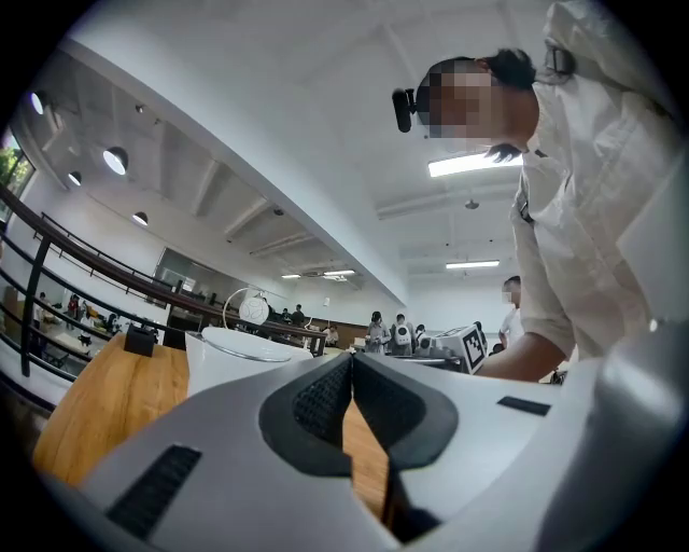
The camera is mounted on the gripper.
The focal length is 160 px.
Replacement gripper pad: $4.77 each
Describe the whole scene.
A gripper with dark textured pads is held over a wooden table in a large white room with ceiling lights. A person in a light shirt with a device on their head leans in from the right. Other people are in the background, and a dark railing runs along the left.

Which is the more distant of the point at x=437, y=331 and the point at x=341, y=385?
the point at x=437, y=331

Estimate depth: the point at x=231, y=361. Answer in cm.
about 13.7 centimetres

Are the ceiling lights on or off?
Some are clearly on

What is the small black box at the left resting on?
The wooden tabletop

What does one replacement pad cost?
$4.77

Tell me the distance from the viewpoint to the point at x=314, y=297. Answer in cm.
about 632.7 centimetres

